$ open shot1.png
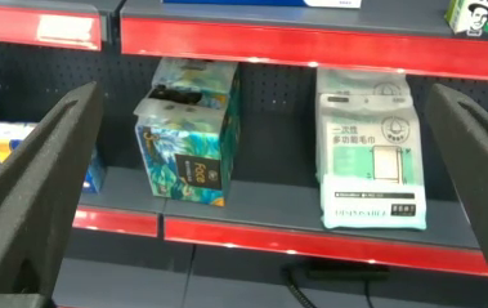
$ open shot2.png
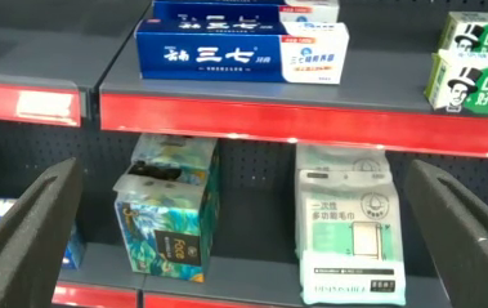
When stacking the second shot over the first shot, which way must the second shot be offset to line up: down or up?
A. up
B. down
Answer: A. up
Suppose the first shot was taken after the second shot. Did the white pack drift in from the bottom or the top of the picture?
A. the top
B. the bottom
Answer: B. the bottom
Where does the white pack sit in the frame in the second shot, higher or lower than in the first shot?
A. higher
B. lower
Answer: B. lower
